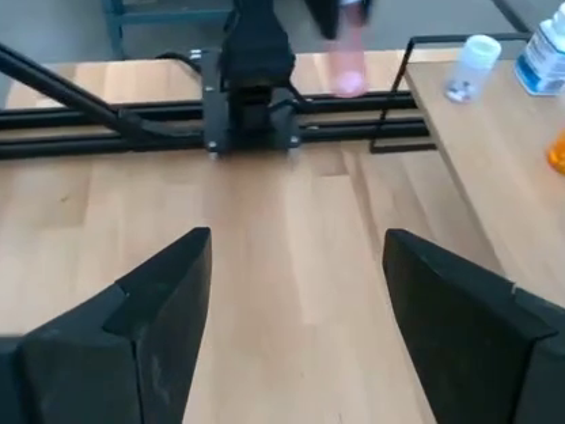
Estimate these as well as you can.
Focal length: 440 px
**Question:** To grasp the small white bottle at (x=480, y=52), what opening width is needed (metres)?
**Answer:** Approx. 0.032 m

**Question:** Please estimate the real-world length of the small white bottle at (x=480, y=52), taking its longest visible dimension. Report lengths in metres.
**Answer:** Approx. 0.066 m

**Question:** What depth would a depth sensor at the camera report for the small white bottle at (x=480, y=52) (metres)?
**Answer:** Approx. 0.415 m

